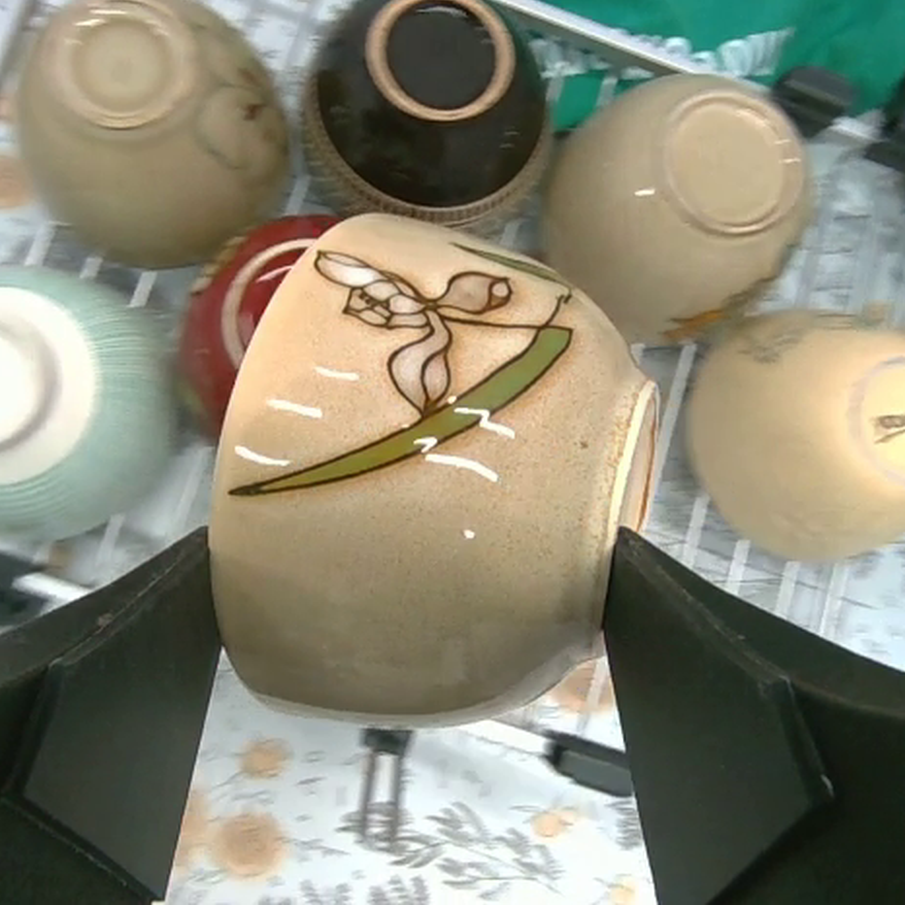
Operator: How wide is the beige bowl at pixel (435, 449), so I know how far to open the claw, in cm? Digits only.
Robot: 6.9
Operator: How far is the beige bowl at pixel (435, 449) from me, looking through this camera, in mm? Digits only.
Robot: 125
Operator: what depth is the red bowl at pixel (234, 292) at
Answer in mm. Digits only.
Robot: 262
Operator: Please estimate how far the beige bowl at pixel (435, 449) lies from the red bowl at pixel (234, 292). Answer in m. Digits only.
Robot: 0.161
